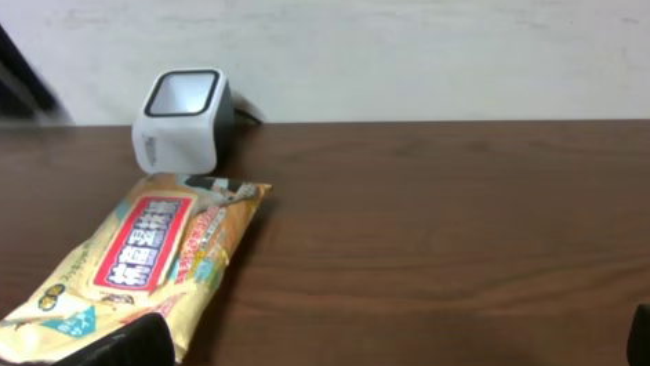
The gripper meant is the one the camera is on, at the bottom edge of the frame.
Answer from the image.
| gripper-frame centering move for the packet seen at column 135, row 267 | left by 0.18 metres, then down by 0.10 metres |
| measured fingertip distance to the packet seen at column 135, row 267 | 0.27 metres |
